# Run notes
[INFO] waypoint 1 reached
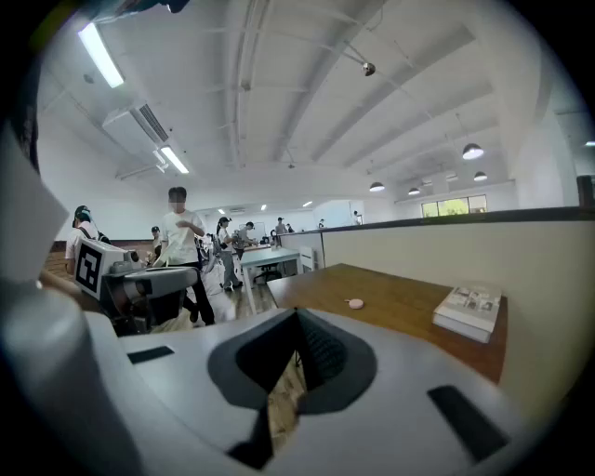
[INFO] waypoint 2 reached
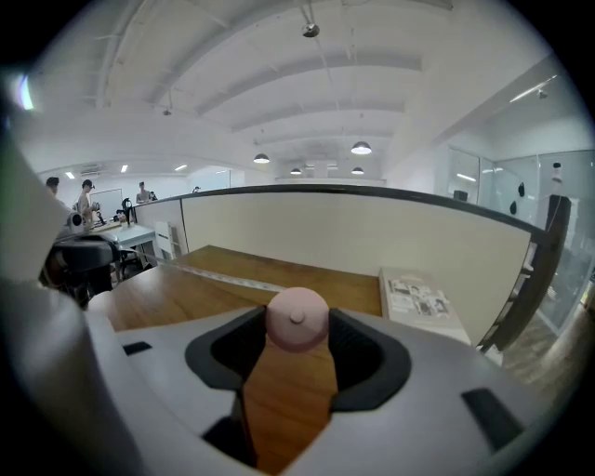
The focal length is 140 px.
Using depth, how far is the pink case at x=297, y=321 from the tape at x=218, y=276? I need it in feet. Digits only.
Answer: 1.3
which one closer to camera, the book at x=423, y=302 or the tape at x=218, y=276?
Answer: book
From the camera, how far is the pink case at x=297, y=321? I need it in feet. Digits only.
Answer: 0.3
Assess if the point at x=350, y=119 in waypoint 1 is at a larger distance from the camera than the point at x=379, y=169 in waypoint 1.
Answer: No.
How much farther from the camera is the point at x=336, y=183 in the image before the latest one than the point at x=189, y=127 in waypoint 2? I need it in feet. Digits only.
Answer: 7.6
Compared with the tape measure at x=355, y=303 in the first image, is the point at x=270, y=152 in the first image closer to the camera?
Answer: No.
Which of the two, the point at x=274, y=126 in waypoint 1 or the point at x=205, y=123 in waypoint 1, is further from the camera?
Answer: point at x=274, y=126 in waypoint 1
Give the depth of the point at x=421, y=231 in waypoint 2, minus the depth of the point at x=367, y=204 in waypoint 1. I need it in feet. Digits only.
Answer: -15.8
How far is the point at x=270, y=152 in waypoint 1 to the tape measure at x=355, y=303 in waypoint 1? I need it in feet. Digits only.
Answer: 14.8
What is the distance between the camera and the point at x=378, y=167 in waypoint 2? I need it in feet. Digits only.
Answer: 16.1
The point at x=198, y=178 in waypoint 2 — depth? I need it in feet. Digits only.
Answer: 13.5
